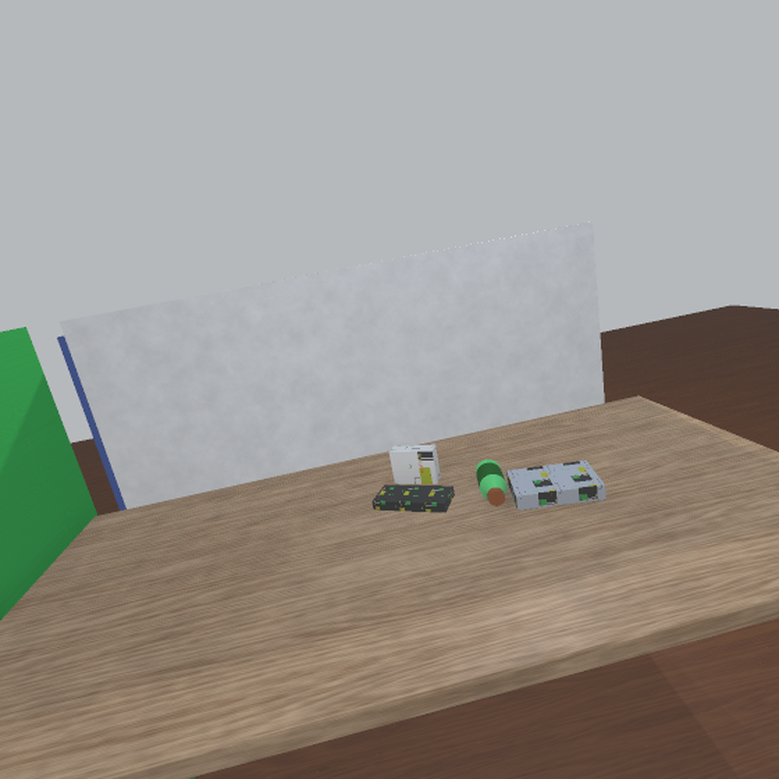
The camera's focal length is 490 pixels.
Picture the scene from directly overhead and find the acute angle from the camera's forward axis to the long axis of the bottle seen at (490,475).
6 degrees.
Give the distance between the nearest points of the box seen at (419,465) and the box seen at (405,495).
0.040 m.
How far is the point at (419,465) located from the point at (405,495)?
0.088 m.
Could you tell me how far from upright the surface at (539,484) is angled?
90 degrees.
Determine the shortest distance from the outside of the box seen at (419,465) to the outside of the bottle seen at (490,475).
0.081 m.
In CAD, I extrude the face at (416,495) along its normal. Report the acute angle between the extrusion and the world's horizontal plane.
88 degrees.
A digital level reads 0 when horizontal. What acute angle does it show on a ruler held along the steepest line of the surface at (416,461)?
90 degrees.
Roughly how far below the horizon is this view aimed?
15 degrees.
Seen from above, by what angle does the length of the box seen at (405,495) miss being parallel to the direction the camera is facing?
66 degrees.
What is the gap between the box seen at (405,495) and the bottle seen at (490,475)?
0.047 m.
